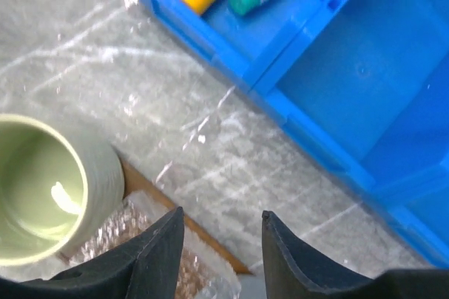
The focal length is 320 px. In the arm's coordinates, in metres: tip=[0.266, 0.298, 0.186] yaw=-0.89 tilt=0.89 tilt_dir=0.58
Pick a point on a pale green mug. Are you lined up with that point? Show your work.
Pale green mug: at (21, 176)
Going straight down, the gripper lands at: (208, 196)
Offset right in the image ≈ -0.156 m
Offset up in the image ≈ 0.020 m
Image right, in the arm's axes = (cos(yaw), sin(yaw)) = (cos(-0.89), sin(-0.89)) = (0.629, -0.777)
Image up, in the arm's axes = (-sin(yaw), cos(yaw)) = (0.777, 0.629)
Move = offset right × image right + offset up × image up = -0.156 × (0.629, -0.777) + 0.020 × (0.777, 0.629) = (-0.083, 0.134) m
Target = tip + move = (0.266, 0.298) + (-0.083, 0.134) = (0.183, 0.432) m
Distance to move = √((-0.083)² + 0.134²) = 0.158 m
Lined up (within 0.02 m)? 0.158 ≥ 0.02, so no
